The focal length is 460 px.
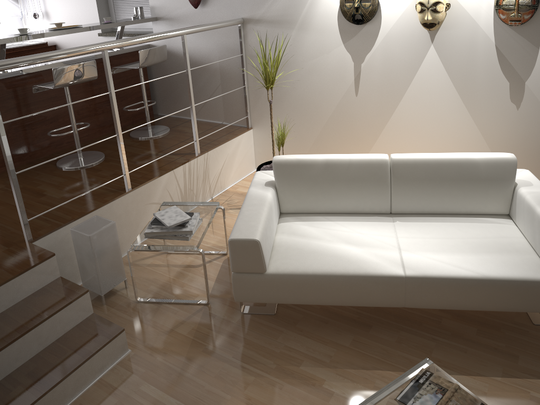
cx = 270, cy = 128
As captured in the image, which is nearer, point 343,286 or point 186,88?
point 343,286

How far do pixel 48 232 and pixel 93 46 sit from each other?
3.85ft

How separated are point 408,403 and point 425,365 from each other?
0.25 metres

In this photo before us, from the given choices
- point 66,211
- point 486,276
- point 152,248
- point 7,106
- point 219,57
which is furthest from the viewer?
point 219,57

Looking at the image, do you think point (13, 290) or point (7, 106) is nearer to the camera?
point (13, 290)

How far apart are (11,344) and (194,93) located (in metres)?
3.01

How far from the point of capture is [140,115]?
496 cm

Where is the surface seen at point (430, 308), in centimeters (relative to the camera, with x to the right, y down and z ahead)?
(81, 90, 233)

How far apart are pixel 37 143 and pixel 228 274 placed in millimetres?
2177

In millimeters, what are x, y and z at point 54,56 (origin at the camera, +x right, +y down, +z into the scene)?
(-1261, -423, 2696)

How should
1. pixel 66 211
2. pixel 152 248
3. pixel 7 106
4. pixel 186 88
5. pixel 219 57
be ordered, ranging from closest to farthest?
pixel 152 248, pixel 66 211, pixel 7 106, pixel 219 57, pixel 186 88

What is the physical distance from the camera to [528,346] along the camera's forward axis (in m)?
2.30

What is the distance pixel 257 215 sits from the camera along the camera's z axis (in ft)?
8.41

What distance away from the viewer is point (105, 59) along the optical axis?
119 inches

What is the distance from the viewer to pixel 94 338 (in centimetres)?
234

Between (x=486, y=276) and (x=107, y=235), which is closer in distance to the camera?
(x=486, y=276)

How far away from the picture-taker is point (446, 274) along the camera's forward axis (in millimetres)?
2279

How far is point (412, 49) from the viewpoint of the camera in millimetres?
3460

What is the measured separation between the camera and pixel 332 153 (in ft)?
13.5

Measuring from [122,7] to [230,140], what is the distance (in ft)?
7.20

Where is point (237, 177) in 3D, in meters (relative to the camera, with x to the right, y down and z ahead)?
(-0.31, 0.47, 4.39)

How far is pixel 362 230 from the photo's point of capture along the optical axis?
268cm

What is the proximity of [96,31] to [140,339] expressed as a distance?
3.86m
